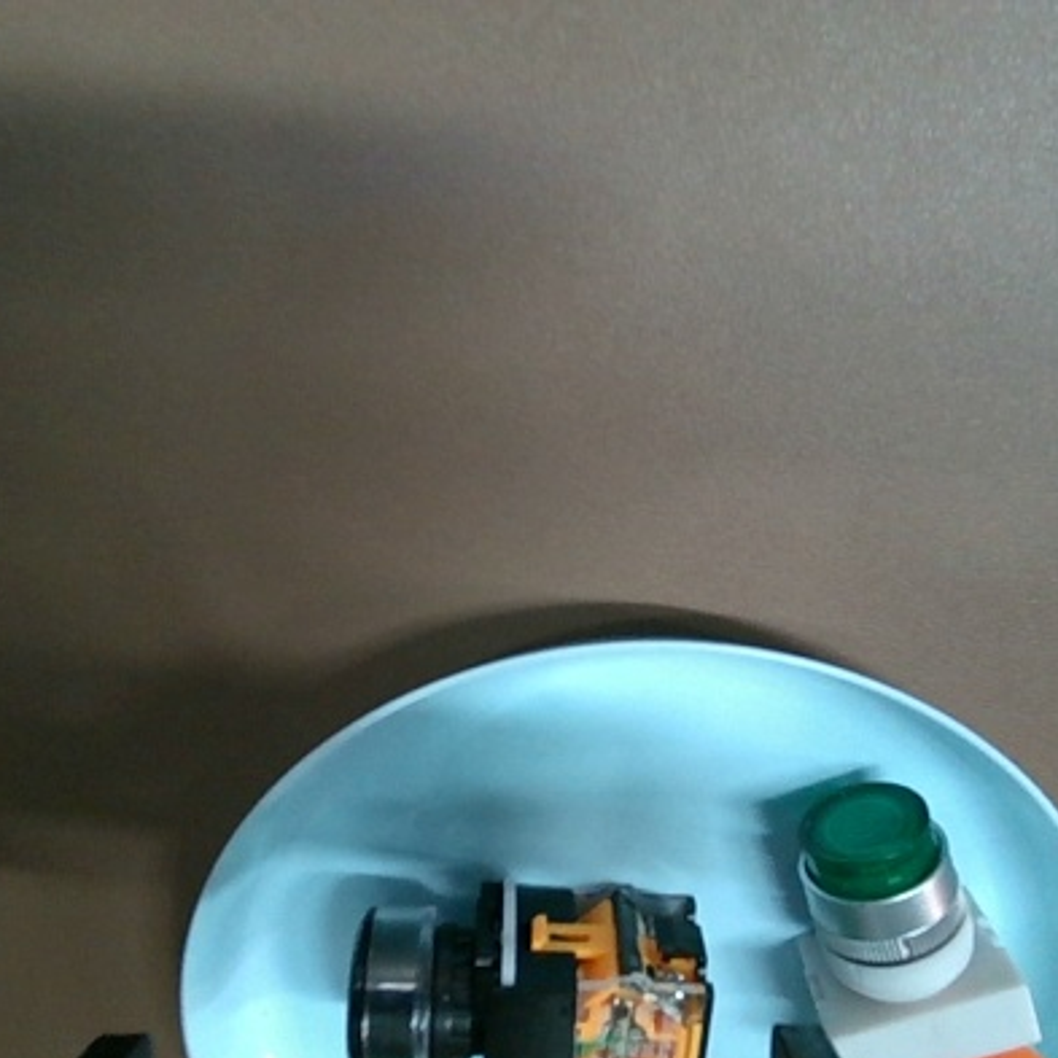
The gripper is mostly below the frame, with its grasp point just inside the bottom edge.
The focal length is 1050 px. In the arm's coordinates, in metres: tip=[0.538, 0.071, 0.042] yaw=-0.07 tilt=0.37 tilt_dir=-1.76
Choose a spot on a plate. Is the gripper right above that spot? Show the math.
Plate: pixel (652, 765)
Where the gripper would land: (489, 885)
Gap right in the picture ≈ 0.031 m
Gap up in the picture ≈ 0.023 m
Picture right, in the arm's axes = (cos(yaw), sin(yaw)) = (cos(-0.07), sin(-0.07)) = (0.998, -0.070)
Picture up, in the arm's axes = (-sin(yaw), cos(yaw)) = (0.070, 0.998)
Move = gap right · picture right + gap up · picture up = 0.031 · (0.998, -0.070) + 0.023 · (0.070, 0.998) = (0.033, 0.021) m
New position = tip + move = (0.538, 0.071) + (0.033, 0.021) = (0.571, 0.092) m
Length of the move = √(0.033² + 0.021²) = 0.039 m
Lined up (within 0.02 m)? 0.039 ≥ 0.02, so no
